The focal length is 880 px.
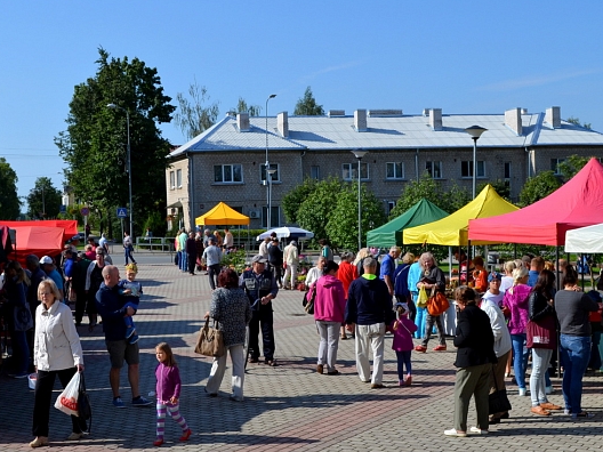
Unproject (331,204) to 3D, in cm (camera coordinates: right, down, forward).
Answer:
(144, -101, 4217)

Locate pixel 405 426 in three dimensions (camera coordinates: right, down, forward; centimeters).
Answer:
(120, 231, 1020)

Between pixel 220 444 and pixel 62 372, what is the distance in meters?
1.89

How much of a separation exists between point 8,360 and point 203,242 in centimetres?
2352

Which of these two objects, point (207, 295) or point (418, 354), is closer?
point (418, 354)

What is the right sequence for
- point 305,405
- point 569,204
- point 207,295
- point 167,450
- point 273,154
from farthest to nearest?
point 273,154 > point 207,295 > point 569,204 > point 305,405 > point 167,450

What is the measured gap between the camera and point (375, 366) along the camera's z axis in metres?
12.3

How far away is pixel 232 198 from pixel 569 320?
51.4m

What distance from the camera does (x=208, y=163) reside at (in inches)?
2387

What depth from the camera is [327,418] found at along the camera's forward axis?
34.9ft

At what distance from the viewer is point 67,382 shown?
947cm

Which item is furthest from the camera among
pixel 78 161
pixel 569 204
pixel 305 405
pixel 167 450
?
pixel 78 161

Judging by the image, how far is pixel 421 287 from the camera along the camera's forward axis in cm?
1577

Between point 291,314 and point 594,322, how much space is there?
1013 centimetres

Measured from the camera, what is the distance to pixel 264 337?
47.3 feet

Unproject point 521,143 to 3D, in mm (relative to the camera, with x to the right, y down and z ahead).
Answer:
(15906, -5998, 64667)

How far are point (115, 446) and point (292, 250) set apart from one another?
20225 millimetres

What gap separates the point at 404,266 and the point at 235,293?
6088 mm

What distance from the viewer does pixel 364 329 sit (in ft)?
40.1

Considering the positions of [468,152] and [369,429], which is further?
[468,152]

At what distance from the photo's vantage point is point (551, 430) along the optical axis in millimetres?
9980

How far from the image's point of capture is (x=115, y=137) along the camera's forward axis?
5891cm
